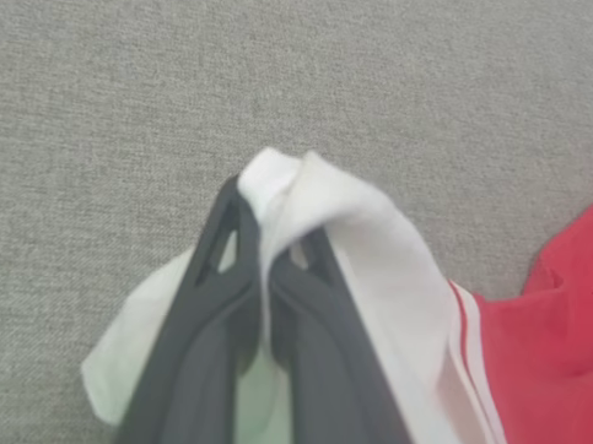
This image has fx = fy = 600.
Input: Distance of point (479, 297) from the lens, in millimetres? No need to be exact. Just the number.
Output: 214
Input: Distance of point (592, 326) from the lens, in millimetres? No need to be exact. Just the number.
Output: 227
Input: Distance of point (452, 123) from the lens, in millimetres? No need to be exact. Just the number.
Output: 258
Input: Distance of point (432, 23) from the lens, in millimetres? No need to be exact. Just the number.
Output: 297
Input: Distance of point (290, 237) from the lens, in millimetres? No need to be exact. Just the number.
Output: 88
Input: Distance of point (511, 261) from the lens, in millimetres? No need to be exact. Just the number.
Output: 229
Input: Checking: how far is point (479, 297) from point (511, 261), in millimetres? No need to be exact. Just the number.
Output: 25
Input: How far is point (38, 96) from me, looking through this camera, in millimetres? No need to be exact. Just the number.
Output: 193
